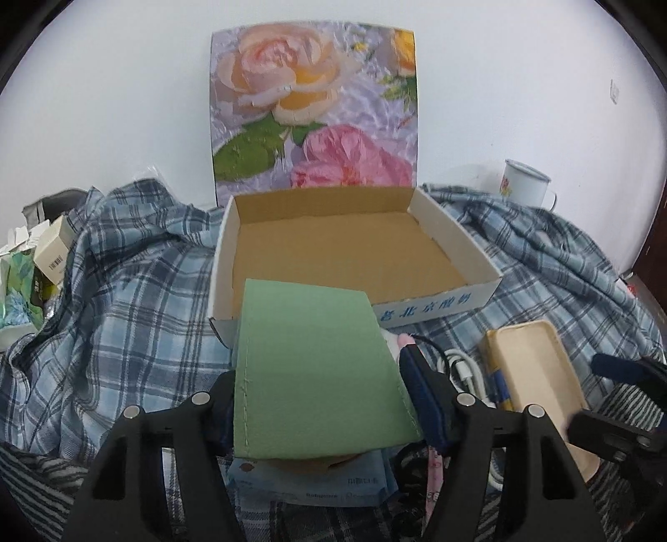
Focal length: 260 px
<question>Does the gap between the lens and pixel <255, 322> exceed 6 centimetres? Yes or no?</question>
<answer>yes</answer>
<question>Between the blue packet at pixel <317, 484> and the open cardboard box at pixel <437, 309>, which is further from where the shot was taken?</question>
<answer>Of the open cardboard box at pixel <437, 309> and the blue packet at pixel <317, 484>, the more remote from the camera is the open cardboard box.</answer>
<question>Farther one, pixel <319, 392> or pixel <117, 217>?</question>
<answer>Given pixel <319, 392> and pixel <117, 217>, the farther one from the lens is pixel <117, 217>.</answer>
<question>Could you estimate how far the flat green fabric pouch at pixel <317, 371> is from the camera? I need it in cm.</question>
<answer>Seen from the camera, the flat green fabric pouch at pixel <317, 371> lies at a depth of 9.5 centimetres.</answer>
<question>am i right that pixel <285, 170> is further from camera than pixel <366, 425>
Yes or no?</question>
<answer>yes</answer>
